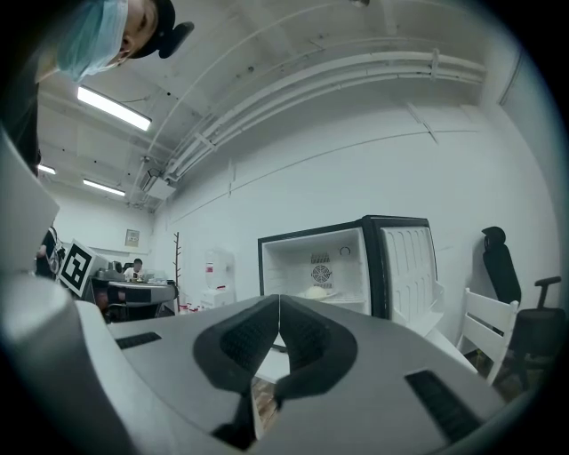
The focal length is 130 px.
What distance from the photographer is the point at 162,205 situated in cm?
343.9

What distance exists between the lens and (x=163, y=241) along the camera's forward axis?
9.292ft

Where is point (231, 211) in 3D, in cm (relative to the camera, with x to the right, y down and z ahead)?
(-63.9, -20.8, 168.1)

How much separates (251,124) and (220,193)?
104.9cm

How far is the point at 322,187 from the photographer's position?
117.2 centimetres

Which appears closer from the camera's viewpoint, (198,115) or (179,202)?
(198,115)

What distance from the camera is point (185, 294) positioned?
189.8 centimetres

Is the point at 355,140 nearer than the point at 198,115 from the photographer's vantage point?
Yes

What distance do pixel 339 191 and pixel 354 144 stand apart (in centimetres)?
54.9

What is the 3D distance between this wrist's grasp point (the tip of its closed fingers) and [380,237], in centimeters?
35.3

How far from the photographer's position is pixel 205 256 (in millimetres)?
1402

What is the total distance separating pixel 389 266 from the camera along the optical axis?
29.9cm

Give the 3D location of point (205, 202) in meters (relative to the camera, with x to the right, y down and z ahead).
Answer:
(-1.240, -0.427, 2.039)

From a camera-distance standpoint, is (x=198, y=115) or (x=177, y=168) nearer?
(x=198, y=115)

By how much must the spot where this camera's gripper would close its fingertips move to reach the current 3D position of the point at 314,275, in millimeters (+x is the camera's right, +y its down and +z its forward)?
(167, 173, 509)

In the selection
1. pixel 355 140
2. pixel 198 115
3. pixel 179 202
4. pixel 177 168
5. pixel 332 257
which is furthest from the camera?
pixel 179 202

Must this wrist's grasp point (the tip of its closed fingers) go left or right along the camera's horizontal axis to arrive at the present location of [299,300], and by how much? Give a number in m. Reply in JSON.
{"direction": "right", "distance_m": 0.022}

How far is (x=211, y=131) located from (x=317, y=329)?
2.096m

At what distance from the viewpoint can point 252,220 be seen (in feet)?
4.823

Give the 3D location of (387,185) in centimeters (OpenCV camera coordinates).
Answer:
(86.6, -34.8, 90.1)

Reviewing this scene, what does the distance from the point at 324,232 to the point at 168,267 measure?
3403mm

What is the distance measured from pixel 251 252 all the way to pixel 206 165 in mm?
2140

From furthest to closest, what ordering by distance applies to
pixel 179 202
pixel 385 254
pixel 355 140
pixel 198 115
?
pixel 179 202, pixel 198 115, pixel 355 140, pixel 385 254

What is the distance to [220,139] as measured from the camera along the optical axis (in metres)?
1.568

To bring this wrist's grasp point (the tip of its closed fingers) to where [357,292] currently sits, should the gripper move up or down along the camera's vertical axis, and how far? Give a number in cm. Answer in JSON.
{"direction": "down", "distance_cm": 22.4}

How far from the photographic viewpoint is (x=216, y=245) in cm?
168.7

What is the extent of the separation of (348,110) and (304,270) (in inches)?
72.34
